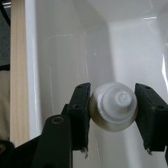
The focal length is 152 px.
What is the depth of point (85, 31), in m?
0.224
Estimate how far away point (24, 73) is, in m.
0.238
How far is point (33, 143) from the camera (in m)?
0.064
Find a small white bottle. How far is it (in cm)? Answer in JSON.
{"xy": [113, 110], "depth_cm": 8.2}
